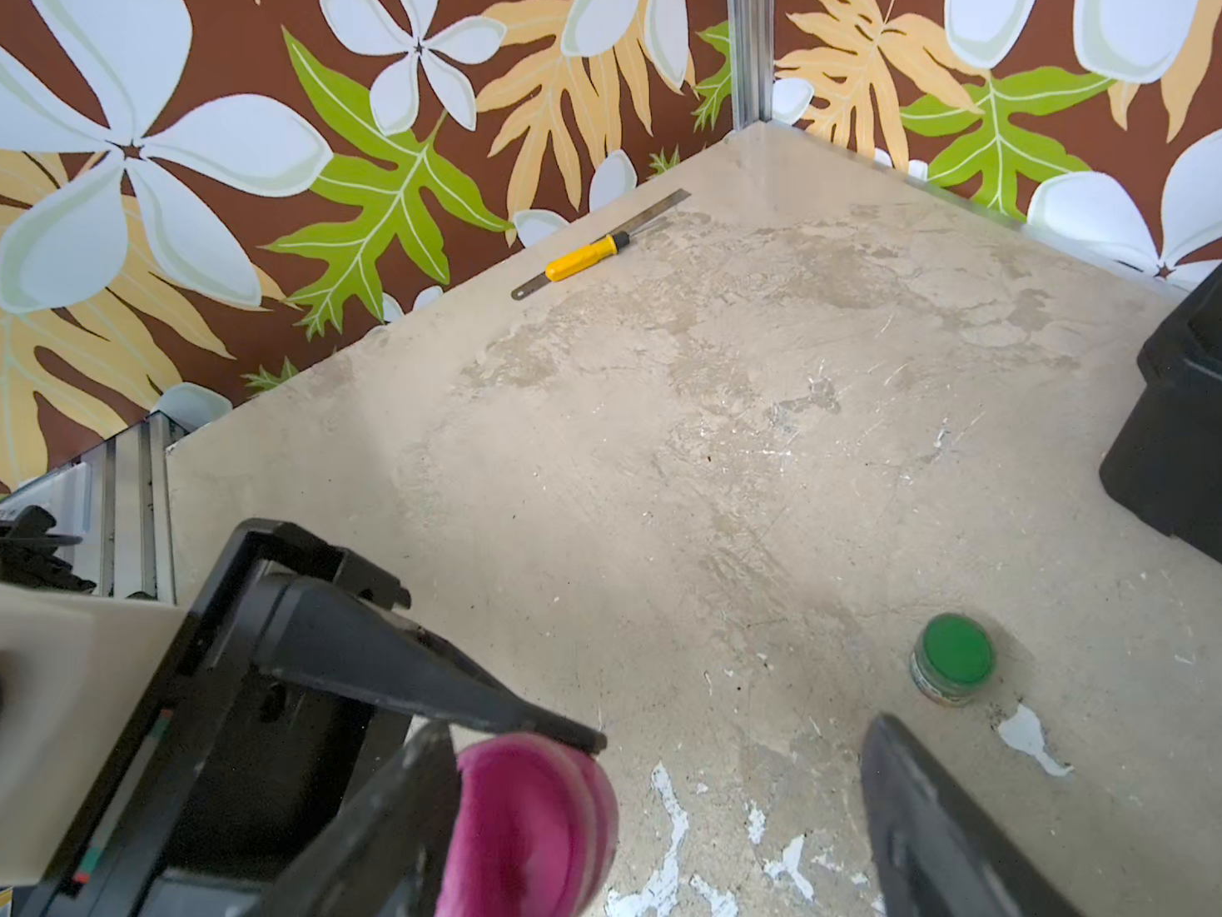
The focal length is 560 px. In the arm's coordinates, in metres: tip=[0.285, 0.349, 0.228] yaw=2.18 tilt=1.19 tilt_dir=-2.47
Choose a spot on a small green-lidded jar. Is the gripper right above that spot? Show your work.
Small green-lidded jar: pixel (951, 661)
Going straight down, the gripper lands at: (730, 884)
Error right in the picture ≈ 0.112 m
Error up in the picture ≈ 0.075 m
Picture right, in the arm's axes = (cos(yaw), sin(yaw)) = (cos(2.18), sin(2.18)) = (-0.572, 0.820)
Picture up, in the arm's axes = (-sin(yaw), cos(yaw)) = (-0.820, -0.572)
Move = error right * picture right + error up * picture up = 0.112 * (-0.572, 0.820) + 0.075 * (-0.820, -0.572) = (-0.126, 0.049) m
New position = tip + move = (0.285, 0.349) + (-0.126, 0.049) = (0.159, 0.398) m
Length of the move = sqrt((-0.126)^2 + 0.049^2) = 0.135 m
Lined up (within 0.02 m)? 0.135 >= 0.02, so no
